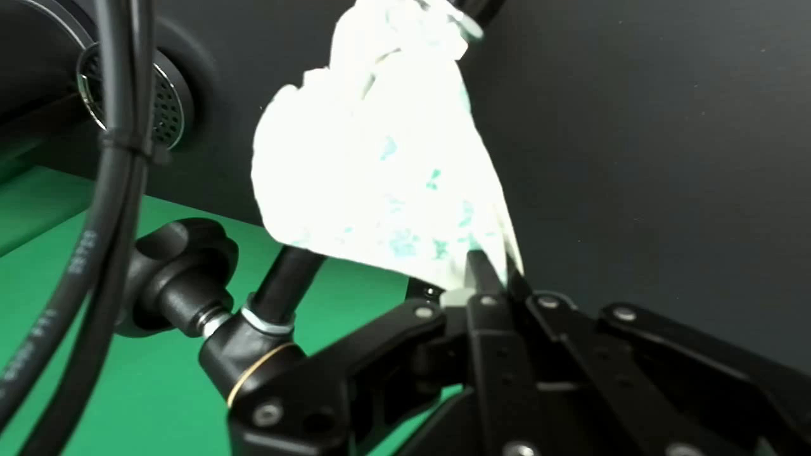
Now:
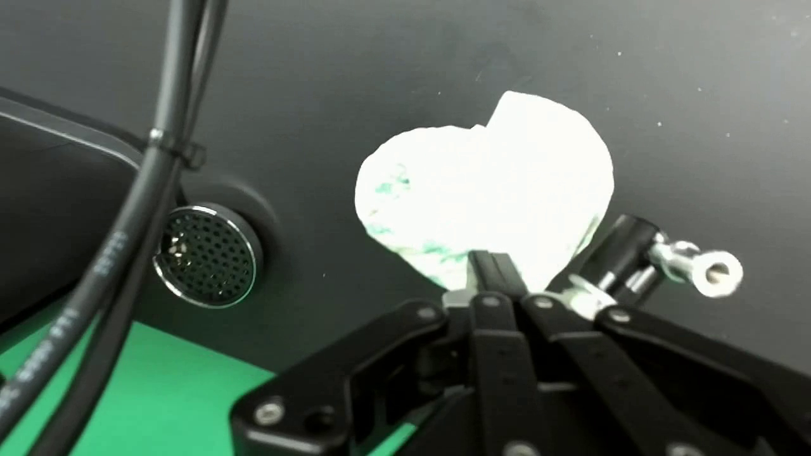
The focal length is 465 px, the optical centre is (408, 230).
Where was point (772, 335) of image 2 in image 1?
[758, 102]
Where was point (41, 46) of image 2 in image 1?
out of view
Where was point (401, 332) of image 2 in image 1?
on the gripper
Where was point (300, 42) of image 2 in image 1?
out of view
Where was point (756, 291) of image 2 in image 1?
[736, 47]
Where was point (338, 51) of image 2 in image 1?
out of view
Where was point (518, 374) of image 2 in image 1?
on the gripper
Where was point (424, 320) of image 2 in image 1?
on the gripper
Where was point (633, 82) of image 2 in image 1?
out of view
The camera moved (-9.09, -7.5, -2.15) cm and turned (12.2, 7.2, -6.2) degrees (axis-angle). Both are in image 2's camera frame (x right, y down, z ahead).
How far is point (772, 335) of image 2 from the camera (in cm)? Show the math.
Same point in image 1: (758, 102)
Lens distortion: small
Without the rotation = (758, 102) rotated by (-12.2, -7.2, 6.2) degrees = (672, 241)
Disparity in x = 672 − 772 = -100 px
Pixels from centre = 672 − 408 = 264 px
Depth = (focal length × move right − pixels from centre × move ahead) ÷ disparity = (465 × (-9.09) − 264 × (-2.15)) ÷ (-100) = (-4226.85 − (-567.6)) ÷ (-100) = -3659.25 ÷ (-100) = 36.6 cm
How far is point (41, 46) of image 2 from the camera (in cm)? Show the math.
Same point in image 1: out of view, so can't triangulate
Estimated depth ≈ 35.9 cm
